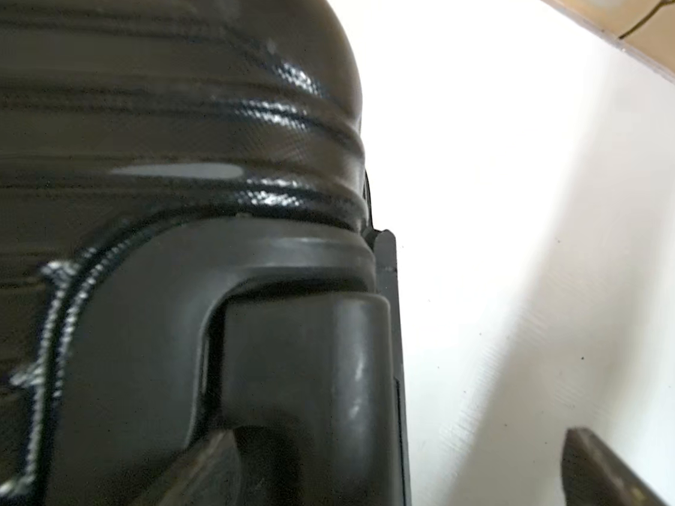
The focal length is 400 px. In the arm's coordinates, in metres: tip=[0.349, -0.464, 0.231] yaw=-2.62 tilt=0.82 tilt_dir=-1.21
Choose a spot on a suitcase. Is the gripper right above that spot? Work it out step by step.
Suitcase: at (26, 41)
Spot straight below the gripper: (398, 447)
Error right in the image ≈ -0.086 m
Error up in the image ≈ 0.079 m
Image right, in the arm's axes = (cos(yaw), sin(yaw)) = (cos(-2.62), sin(-2.62)) = (-0.867, -0.498)
Image up, in the arm's axes = (-sin(yaw), cos(yaw)) = (0.498, -0.867)
Move = error right × image right + error up × image up = -0.086 × (-0.867, -0.498) + 0.079 × (0.498, -0.867) = (0.114, -0.026) m
Target = tip + move = (0.349, -0.464) + (0.114, -0.026) = (0.463, -0.490) m
Length of the move = √(0.114² + (-0.026)²) = 0.117 m
Lined up (within 0.02 m)? 0.117 ≥ 0.02, so no
